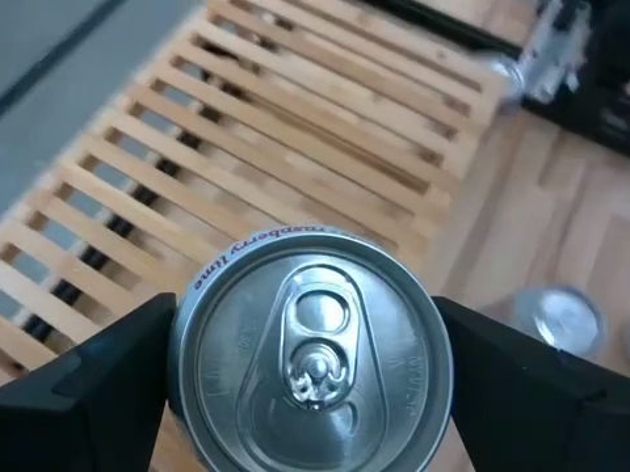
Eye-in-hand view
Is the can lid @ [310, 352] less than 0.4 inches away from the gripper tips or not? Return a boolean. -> False
